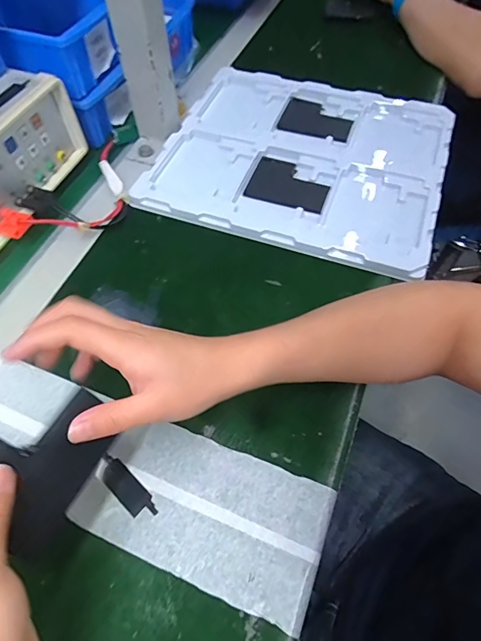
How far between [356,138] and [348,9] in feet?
1.04

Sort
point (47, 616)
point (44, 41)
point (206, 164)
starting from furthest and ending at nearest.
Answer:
point (206, 164) > point (44, 41) > point (47, 616)

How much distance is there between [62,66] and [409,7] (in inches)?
20.35

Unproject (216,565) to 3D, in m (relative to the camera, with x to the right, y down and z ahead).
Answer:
(-0.016, 0.167, 0.277)

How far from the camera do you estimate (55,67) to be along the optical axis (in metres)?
0.42

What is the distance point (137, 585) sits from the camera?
27.1cm

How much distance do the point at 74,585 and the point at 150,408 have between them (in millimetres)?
143

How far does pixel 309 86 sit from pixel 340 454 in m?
0.47

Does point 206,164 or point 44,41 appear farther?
point 206,164

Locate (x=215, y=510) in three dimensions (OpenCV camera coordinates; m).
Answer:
(-0.018, 0.138, 0.294)

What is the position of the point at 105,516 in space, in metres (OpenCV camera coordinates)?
(-0.098, 0.143, 0.294)

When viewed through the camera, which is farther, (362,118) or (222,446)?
(362,118)

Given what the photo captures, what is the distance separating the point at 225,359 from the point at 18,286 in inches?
10.39

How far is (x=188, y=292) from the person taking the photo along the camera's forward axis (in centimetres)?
39.6

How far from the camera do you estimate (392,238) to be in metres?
0.41

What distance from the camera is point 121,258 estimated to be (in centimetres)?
41.7

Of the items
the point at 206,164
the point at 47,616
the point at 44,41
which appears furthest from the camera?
the point at 206,164

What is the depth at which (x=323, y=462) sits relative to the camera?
0.31 metres

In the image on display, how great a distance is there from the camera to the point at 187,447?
0.32 m

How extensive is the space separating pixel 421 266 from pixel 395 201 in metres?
0.10

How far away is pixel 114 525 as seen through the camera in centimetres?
29.1

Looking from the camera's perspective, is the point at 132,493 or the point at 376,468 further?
the point at 376,468

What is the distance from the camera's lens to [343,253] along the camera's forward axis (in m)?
0.40
